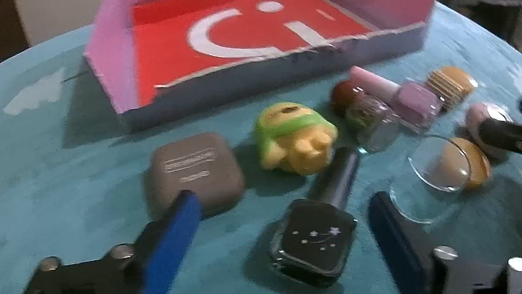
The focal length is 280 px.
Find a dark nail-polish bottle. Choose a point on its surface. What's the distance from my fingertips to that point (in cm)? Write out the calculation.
Where the fingertips would meet: pixel (281, 195), depth: about 13.1 cm
Dark nail-polish bottle: pixel (313, 248), depth: about 11.0 cm
Ahead = object depth - fingertip depth = 11.0 - 13.1 = -2.1 cm
Right of the fingertips: about 1.4 cm
Down from the fingertips: about 1.9 cm
Straight-line distance = sqrt(ahead^2 + right^2 + down^2) = sqrt((-2.1)^2 + 1.4^2 + 1.9^2) = 3.2 cm
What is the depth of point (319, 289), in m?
0.112
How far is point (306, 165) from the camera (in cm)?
14.2
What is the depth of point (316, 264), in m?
0.105
